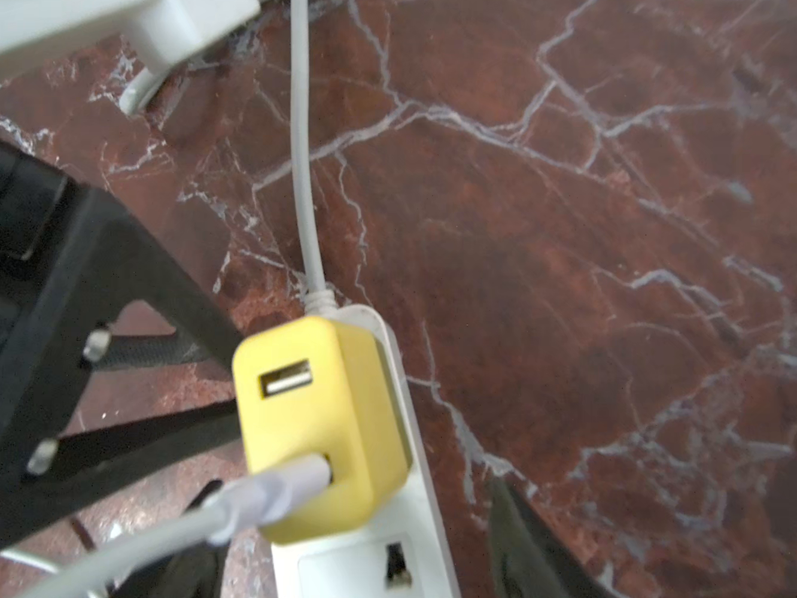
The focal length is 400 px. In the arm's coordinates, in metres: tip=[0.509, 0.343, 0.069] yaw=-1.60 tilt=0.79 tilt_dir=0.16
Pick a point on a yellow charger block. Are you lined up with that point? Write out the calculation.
Yellow charger block: at (310, 370)
Going straight down, the gripper lands at: (357, 497)
Offset right in the picture ≈ -0.007 m
Offset up in the picture ≈ 0.026 m
Picture right, in the arm's axes = (cos(yaw), sin(yaw)) = (cos(-1.60), sin(-1.60)) = (-0.029, -1.000)
Picture up, in the arm's axes = (-sin(yaw), cos(yaw)) = (1.000, -0.029)
Move = offset right · picture right + offset up · picture up = -0.007 · (-0.029, -1.000) + 0.026 · (1.000, -0.029) = (0.026, 0.006) m
Goal = tip + move = (0.509, 0.343) + (0.026, 0.006) = (0.535, 0.349) m
Distance to move = √(0.026² + 0.006²) = 0.027 m
Lined up (within 0.02 m)? 0.027 ≥ 0.02, so no
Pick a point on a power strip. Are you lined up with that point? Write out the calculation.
Power strip: at (377, 572)
Going straight down, the gripper lands at: (357, 497)
Offset right in the picture ≈ 0.001 m
Offset up in the picture ≈ -0.022 m
Picture right, in the arm's axes = (cos(yaw), sin(yaw)) = (cos(-1.60), sin(-1.60)) = (-0.029, -1.000)
Picture up, in the arm's axes = (-sin(yaw), cos(yaw)) = (1.000, -0.029)
Move = offset right · picture right + offset up · picture up = 0.001 · (-0.029, -1.000) + (-0.022) · (1.000, -0.029) = (-0.022, 0.000) m
Goal = tip + move = (0.509, 0.343) + (-0.022, 0.000) = (0.487, 0.343) m
Distance to move = √((-0.022)² + 0.000²) = 0.022 m
Lined up (within 0.02 m)? 0.022 ≥ 0.02, so no
